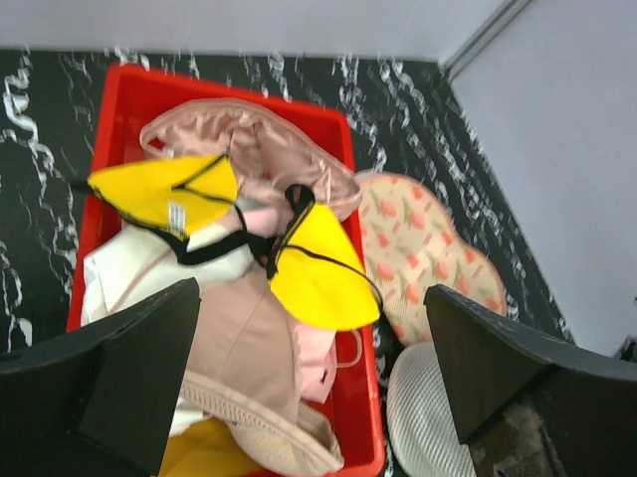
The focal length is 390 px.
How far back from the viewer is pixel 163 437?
0.12m

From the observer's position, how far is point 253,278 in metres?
0.39

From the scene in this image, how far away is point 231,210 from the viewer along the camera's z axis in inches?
15.87

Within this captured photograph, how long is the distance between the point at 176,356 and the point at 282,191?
317 millimetres

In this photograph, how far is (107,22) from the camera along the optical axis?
0.47 m

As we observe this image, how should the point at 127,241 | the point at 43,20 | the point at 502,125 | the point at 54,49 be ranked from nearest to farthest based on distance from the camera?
the point at 127,241, the point at 43,20, the point at 54,49, the point at 502,125

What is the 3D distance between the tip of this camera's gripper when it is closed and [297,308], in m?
0.23

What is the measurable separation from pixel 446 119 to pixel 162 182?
567mm

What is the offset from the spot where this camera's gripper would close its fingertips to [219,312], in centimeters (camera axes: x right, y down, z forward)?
(-9.3, 4.7, 21.7)

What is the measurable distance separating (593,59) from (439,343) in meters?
0.71

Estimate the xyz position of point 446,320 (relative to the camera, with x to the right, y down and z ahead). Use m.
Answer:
(0.043, 0.026, 0.130)

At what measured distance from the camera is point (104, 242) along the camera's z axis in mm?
364

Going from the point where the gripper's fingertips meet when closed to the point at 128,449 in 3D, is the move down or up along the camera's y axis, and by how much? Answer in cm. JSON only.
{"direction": "down", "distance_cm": 3.2}

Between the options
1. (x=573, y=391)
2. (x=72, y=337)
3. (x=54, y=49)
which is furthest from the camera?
(x=54, y=49)

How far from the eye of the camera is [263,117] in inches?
18.71

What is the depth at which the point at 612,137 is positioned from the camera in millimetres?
617

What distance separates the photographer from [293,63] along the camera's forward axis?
0.64m

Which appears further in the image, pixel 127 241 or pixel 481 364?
pixel 127 241

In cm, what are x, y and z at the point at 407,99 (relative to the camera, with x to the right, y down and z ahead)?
(16.3, -26.5, 72.0)

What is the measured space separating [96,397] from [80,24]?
54.2 cm

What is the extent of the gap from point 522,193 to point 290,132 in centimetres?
51.0

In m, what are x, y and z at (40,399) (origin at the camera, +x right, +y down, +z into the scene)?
(-0.046, 0.026, 0.064)

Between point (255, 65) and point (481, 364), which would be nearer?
point (481, 364)

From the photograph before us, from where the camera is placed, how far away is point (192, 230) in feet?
1.10

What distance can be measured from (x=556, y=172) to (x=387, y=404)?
0.54 meters

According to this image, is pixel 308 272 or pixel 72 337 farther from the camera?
pixel 308 272

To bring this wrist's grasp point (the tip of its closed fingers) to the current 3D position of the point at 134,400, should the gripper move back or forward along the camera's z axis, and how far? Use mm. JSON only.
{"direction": "back", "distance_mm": 52}
